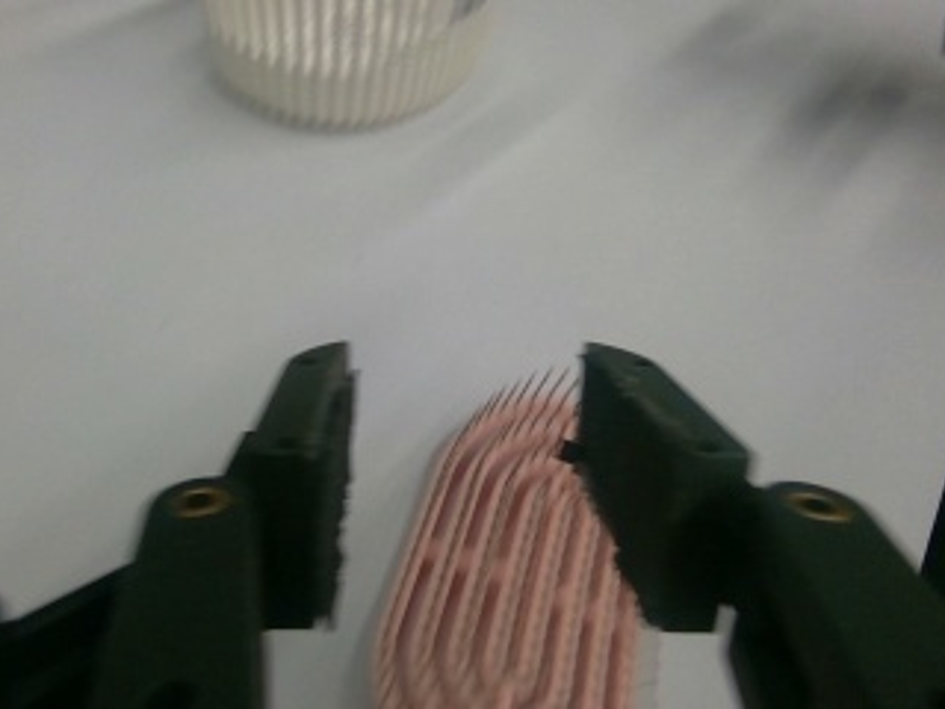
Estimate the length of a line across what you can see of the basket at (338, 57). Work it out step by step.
Actual span ≈ 12.0 cm
Edges: (217, 64), (471, 64)
Span in pixels = 471 − 217 = 254 px
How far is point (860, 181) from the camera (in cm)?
34.2
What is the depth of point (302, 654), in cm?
17.9
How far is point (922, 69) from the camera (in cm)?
42.1
